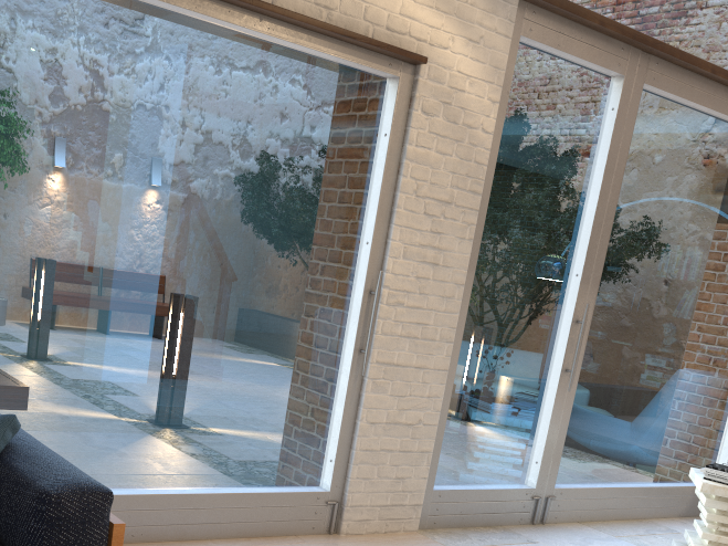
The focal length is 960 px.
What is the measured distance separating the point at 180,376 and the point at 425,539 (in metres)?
1.66

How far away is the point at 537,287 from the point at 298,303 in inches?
63.4

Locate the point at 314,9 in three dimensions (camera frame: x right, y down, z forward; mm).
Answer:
(-217, -1079, 4351)

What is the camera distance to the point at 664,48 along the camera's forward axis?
5.71 metres

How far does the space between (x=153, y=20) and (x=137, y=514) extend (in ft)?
6.62

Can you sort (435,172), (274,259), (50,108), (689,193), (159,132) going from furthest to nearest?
(689,193) > (435,172) > (274,259) > (159,132) > (50,108)

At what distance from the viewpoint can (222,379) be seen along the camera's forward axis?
4.35 metres

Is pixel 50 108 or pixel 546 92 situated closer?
pixel 50 108

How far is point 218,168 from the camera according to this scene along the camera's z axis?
13.9 ft

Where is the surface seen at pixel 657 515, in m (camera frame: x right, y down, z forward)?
(2.00, 1.64, 6.50)

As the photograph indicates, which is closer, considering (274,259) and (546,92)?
(274,259)

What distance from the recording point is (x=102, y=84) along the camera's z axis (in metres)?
3.90

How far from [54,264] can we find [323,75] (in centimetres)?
149

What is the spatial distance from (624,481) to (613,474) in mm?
142

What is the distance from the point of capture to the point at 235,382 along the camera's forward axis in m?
4.40

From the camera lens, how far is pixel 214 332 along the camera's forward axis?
14.1ft

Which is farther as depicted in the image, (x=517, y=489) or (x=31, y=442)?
(x=517, y=489)

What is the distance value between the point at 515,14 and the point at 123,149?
2.14 meters

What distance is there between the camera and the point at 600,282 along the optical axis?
5.89 m

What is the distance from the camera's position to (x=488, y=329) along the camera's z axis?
537 cm

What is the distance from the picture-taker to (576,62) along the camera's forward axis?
5.52 metres

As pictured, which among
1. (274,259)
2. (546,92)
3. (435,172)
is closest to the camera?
(274,259)

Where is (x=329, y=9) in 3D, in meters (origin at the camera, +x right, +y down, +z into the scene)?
(-0.15, -1.09, 4.40)
